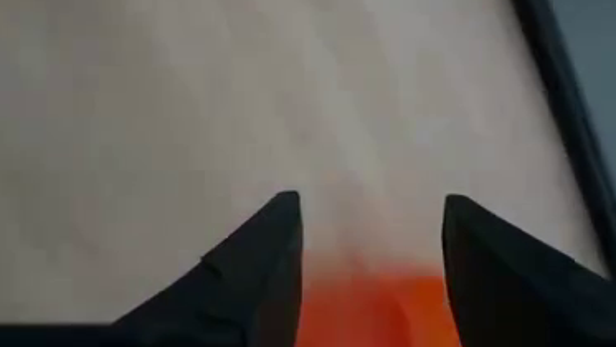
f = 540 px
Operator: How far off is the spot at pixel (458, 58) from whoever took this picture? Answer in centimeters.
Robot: Depth: 36cm.
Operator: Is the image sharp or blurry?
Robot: Blurry
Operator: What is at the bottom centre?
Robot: A bright orange-red object
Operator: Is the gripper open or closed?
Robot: The gripper is open.
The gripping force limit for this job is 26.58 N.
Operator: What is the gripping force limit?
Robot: The gripping force limit is 26.58 N.
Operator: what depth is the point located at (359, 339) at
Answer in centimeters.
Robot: Close to 32cm.
